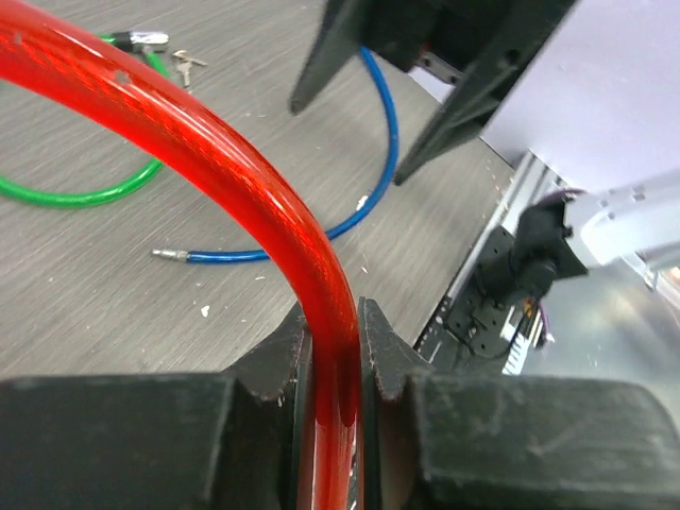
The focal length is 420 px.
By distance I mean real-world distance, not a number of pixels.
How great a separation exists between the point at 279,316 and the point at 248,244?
84 millimetres

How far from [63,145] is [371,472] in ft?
1.523

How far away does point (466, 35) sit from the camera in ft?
0.782

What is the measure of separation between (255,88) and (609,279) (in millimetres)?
614

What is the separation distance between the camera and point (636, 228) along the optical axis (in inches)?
14.85

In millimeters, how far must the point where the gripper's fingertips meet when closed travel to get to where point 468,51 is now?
185

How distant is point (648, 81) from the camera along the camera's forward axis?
0.569m

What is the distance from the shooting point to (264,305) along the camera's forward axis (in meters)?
0.423

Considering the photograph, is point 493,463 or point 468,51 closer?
point 493,463

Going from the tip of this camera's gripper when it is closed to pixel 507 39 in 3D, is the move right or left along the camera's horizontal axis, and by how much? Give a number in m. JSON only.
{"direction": "right", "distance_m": 0.082}

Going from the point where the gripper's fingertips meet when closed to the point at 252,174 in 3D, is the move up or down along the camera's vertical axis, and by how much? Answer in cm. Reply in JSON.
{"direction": "up", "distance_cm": 3.4}

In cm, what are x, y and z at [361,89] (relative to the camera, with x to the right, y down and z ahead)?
(3.2, -25.0, 62.3)

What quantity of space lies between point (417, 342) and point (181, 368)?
0.836ft

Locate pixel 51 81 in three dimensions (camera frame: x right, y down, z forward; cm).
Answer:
(-5.1, -3.1, 7.2)

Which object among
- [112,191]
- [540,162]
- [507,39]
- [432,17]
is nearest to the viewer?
[507,39]

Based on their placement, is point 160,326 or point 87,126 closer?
point 160,326

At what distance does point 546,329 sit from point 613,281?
0.205 meters

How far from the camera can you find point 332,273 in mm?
98

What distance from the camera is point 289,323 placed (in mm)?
113

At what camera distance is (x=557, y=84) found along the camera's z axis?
0.631 metres

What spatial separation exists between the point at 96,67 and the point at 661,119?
29.14 inches

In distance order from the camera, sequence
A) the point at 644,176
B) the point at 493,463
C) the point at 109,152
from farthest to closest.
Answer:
the point at 644,176
the point at 109,152
the point at 493,463

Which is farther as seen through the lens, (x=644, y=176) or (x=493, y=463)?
(x=644, y=176)

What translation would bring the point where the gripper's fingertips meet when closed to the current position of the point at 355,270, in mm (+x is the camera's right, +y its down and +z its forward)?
(20, -1, 334)

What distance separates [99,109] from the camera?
2.97 inches

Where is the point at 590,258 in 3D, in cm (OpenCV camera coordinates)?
(24.8, 0.2, 41.1)

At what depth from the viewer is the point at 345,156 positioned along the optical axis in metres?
0.553
